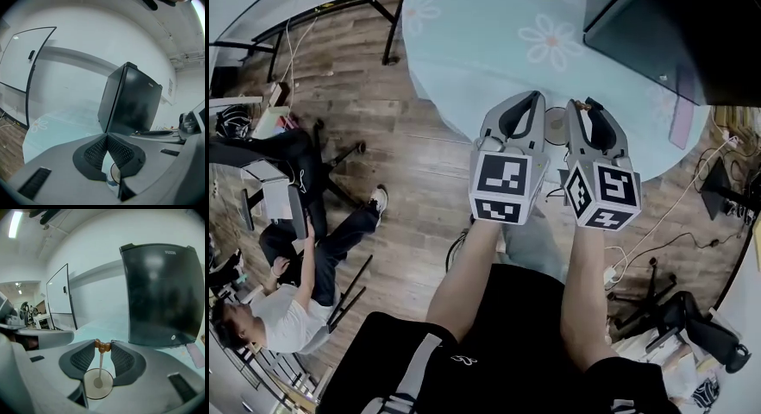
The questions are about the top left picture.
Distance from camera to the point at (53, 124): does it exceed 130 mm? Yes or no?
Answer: yes
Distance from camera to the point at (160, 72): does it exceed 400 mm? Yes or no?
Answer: yes
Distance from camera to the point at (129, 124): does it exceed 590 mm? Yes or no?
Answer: no
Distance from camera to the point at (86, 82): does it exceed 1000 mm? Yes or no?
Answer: no
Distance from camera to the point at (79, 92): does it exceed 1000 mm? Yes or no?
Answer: no
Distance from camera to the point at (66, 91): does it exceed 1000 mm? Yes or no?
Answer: no
